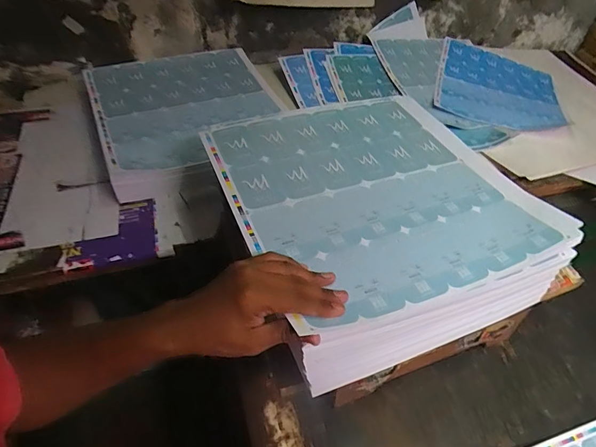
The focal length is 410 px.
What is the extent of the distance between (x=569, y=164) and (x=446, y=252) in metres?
0.62

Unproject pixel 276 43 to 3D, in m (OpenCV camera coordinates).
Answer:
(-0.057, -0.502, 1.136)

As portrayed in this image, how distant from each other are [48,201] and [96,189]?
8.1 centimetres

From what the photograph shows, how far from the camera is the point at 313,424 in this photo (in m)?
0.57

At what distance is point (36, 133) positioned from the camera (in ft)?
3.00

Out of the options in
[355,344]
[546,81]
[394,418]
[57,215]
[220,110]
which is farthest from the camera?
[546,81]

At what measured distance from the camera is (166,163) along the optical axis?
0.74 meters

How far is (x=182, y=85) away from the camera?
0.95 meters

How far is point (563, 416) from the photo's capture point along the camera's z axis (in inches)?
23.34

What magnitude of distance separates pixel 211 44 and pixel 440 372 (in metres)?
0.98

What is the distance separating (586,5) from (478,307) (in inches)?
51.09

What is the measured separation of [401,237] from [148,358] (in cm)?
29.5

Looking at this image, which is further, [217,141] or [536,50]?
[536,50]

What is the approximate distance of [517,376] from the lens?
63.7 centimetres

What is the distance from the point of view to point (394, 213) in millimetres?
500

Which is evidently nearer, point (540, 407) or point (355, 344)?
point (355, 344)

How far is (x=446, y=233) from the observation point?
475 millimetres

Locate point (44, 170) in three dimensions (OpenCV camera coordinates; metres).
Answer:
(-0.495, -0.104, 0.837)

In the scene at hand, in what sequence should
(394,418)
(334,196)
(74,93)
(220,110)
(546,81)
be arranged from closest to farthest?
(334,196)
(394,418)
(220,110)
(74,93)
(546,81)

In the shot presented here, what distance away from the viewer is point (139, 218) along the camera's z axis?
73.1cm

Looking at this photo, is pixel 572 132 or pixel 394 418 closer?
pixel 394 418

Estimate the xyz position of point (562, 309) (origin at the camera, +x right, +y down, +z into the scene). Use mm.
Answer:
(502, 162, 732)

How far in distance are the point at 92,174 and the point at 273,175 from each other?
43.2cm
